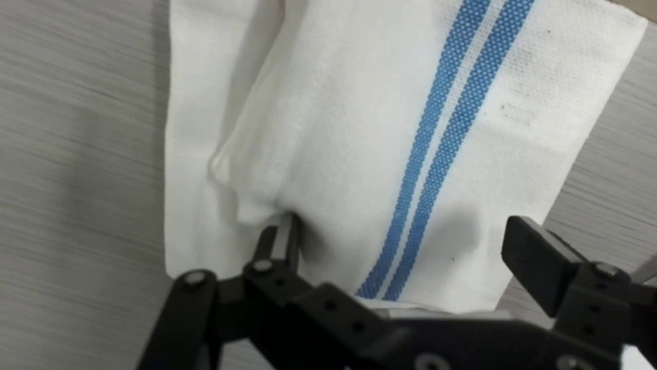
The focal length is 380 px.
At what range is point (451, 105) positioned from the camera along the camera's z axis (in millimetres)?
156

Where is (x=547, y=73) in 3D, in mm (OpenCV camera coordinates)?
(90, -47, 157)

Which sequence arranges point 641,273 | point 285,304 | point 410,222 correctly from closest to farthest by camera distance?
point 285,304, point 410,222, point 641,273

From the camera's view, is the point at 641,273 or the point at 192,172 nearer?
the point at 192,172

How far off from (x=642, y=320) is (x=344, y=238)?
0.100m

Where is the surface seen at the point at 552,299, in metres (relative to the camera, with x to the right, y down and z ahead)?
(0.077, 0.039, 0.130)

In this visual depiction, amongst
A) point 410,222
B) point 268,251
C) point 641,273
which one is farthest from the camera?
point 641,273

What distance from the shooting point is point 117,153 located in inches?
6.72

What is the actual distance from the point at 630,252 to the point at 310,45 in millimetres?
198

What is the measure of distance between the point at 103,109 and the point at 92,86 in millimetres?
10

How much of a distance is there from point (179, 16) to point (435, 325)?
14.7 cm

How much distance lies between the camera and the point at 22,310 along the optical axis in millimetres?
191

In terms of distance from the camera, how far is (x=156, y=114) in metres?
0.167

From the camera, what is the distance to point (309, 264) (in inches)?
6.55

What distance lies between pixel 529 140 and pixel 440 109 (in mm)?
43

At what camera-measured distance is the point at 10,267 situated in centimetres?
18.4

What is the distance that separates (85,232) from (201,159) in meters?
0.071

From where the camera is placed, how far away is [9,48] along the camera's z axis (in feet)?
0.509

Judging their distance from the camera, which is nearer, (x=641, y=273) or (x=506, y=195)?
(x=506, y=195)

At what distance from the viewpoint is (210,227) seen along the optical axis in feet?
0.567

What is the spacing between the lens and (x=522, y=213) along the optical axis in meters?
0.176

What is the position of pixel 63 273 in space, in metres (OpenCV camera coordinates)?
(-0.132, 0.043, 0.186)

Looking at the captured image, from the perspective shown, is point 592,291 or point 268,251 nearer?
point 592,291
